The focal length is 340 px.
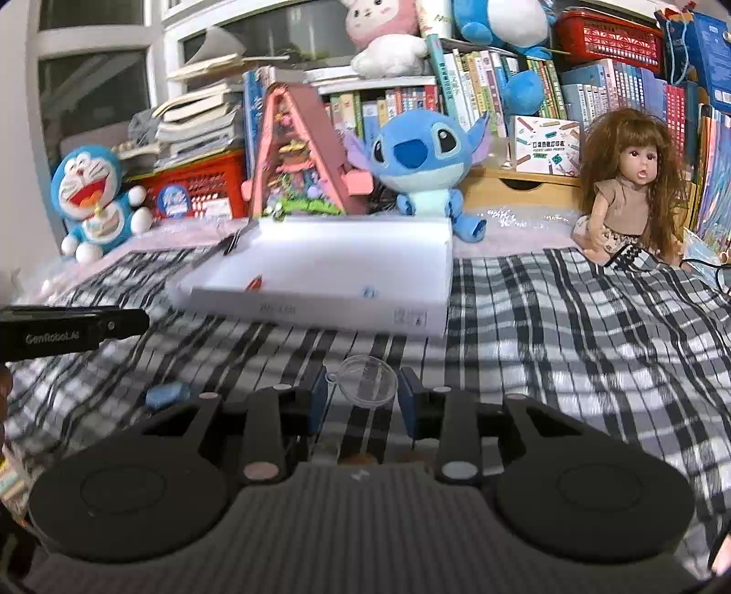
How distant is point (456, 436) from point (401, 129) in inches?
16.86

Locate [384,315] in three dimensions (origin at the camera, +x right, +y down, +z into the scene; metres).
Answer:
(0.018, 0.019, 0.278)

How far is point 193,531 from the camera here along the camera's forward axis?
0.122ft

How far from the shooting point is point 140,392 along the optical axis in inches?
9.38

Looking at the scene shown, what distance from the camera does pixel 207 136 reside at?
54.1cm

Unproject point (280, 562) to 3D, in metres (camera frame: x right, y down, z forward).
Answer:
(-0.011, 0.037, 0.035)

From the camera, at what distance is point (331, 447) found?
0.634 ft

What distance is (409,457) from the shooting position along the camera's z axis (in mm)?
186

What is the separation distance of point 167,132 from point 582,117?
767 mm

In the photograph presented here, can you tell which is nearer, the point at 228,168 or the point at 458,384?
the point at 458,384

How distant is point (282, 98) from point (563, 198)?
467 millimetres

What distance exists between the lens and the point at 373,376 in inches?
9.63

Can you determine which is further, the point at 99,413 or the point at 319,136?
the point at 319,136

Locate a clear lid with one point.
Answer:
(366, 379)

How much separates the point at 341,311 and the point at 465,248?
0.23 metres

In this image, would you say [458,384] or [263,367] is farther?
[263,367]

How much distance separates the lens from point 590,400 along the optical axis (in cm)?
19.7

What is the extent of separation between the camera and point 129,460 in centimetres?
5.0
